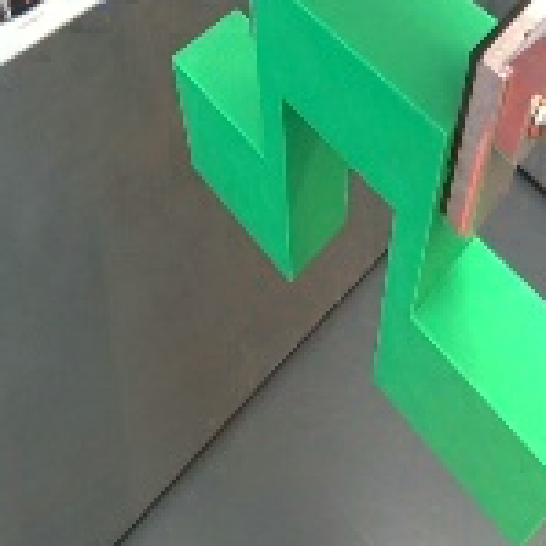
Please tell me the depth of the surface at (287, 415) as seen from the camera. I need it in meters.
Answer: about 0.394 m
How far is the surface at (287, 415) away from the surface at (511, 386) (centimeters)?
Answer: about 24.7 cm
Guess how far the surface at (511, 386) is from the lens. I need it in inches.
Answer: about 6.2 in
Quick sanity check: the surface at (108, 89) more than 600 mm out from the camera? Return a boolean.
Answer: false
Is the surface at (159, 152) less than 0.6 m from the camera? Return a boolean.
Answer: true
